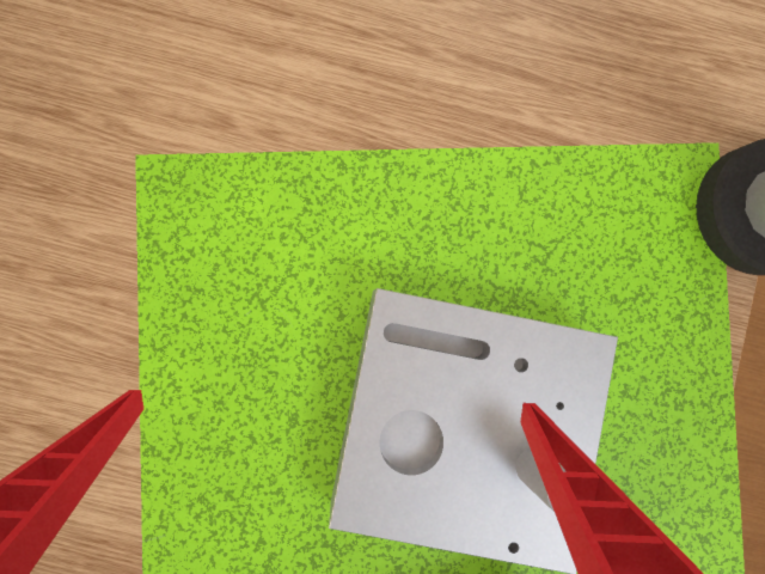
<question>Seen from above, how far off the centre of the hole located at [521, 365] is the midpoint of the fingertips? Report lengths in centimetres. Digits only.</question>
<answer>10.9</answer>
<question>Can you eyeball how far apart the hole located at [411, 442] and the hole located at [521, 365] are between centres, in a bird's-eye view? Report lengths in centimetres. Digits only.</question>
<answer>7.9</answer>
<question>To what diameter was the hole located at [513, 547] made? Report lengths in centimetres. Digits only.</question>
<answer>0.7</answer>
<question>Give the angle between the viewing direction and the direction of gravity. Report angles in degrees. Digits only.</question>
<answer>5</answer>
